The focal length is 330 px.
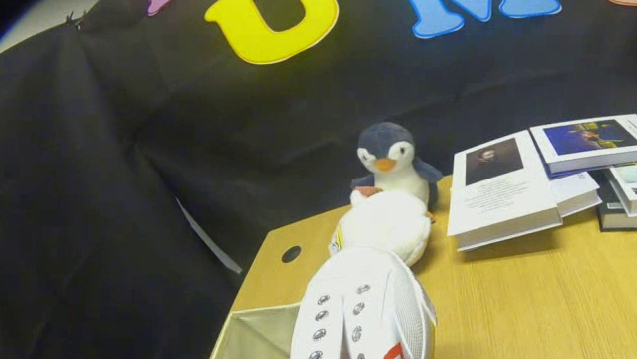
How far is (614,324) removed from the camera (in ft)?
0.734

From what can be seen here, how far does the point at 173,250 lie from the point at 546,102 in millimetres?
1166

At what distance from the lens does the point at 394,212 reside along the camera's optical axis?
0.509 meters

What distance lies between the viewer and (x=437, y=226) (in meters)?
0.570

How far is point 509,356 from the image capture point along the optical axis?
0.276 meters

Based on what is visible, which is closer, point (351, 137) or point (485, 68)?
point (485, 68)

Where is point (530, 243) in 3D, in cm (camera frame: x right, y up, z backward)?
(31.9, -9.7, -41.1)

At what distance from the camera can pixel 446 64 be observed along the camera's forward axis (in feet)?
2.264

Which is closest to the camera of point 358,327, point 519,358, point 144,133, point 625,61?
point 358,327

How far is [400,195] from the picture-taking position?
1.758 ft

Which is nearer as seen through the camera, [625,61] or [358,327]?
[358,327]

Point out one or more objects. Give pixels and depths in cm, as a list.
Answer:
- wooden table (627, 320): 21.6 cm
- white shoe (359, 329): 14.3 cm

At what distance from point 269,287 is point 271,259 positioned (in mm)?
117

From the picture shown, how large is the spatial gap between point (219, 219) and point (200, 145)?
30.7 cm

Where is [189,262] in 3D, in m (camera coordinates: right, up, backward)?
(-0.442, -0.284, -1.010)

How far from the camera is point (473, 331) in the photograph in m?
0.338

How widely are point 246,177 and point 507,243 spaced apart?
75.3 cm

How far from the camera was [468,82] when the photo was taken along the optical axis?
69.4 cm
